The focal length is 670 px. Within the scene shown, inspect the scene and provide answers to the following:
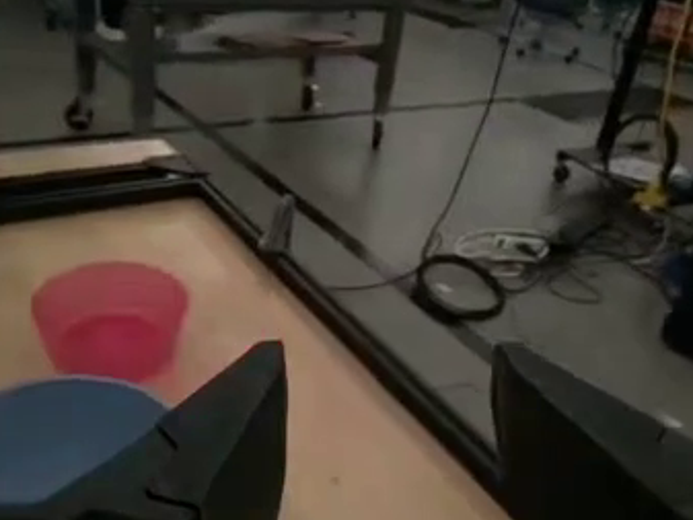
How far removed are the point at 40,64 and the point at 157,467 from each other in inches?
162.69

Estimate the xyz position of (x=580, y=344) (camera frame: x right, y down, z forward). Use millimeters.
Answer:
(690, 249, 2011)

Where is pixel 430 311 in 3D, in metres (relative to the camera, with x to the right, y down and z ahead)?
(0.256, 0.157, 2.072)

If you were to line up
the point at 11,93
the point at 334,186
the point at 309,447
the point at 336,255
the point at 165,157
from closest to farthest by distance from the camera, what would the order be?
1. the point at 309,447
2. the point at 165,157
3. the point at 336,255
4. the point at 334,186
5. the point at 11,93

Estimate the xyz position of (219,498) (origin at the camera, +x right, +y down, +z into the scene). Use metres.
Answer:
(-0.013, 0.024, 0.067)

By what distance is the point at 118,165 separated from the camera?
832 mm

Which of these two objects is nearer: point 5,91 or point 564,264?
point 564,264

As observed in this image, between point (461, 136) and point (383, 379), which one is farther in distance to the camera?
point (461, 136)

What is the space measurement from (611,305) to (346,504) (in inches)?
79.06

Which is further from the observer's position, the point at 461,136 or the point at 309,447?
the point at 461,136

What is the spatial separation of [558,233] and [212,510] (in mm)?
2745

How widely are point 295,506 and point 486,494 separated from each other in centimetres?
13.5

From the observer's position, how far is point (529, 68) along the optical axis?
203.58 inches

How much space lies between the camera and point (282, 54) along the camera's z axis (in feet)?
10.136

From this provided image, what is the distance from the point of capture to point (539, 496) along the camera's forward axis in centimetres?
8.5

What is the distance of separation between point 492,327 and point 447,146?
162.4cm

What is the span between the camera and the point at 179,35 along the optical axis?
9.258ft

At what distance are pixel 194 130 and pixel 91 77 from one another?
0.582 metres

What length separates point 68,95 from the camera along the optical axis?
129.50 inches

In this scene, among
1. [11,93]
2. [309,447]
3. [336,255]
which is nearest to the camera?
[309,447]

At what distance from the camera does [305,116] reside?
11.682 ft

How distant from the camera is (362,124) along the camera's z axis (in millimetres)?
3589

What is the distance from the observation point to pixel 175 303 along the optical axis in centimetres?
53.7
